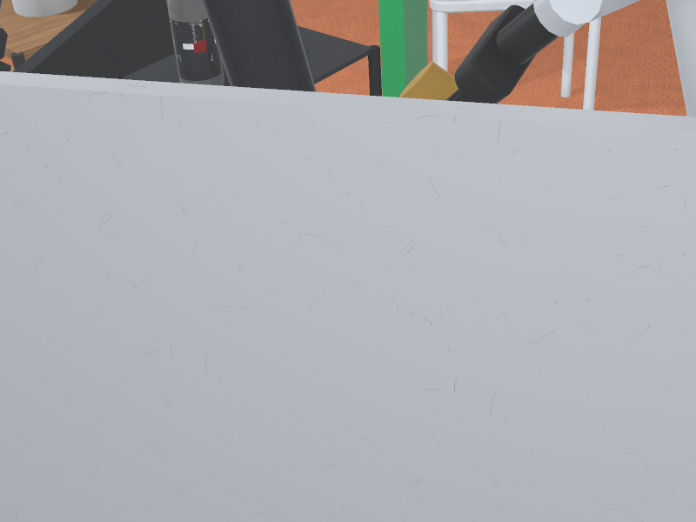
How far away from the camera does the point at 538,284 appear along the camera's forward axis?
71.0 cm

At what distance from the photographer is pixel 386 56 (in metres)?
2.933

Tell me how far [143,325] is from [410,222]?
0.245m

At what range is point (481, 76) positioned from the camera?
1144mm

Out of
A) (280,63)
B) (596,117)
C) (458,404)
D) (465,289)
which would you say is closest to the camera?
(596,117)

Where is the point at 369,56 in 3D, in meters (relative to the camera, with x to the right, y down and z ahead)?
(0.027, -0.255, 1.335)

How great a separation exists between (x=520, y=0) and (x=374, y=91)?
4.512ft

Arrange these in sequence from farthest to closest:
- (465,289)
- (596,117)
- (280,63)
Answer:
1. (280,63)
2. (465,289)
3. (596,117)

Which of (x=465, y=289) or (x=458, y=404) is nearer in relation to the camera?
(x=465, y=289)

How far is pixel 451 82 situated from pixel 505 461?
58.3cm

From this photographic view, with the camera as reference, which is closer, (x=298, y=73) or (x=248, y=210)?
(x=248, y=210)

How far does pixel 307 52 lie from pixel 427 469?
0.661 metres

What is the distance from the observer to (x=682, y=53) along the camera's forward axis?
0.953 m

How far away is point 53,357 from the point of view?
87.5cm

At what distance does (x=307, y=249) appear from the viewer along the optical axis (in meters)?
0.743

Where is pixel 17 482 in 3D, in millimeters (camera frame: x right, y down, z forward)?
(-305, 204, 985)

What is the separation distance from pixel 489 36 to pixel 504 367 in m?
0.529

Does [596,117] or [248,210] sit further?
[248,210]

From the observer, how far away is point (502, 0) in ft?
8.568

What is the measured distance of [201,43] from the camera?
48.07 inches

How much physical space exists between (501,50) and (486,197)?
20.62 inches

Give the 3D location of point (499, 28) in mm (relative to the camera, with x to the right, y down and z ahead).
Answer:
(169, -258, 1184)

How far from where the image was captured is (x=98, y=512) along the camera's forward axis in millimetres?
979
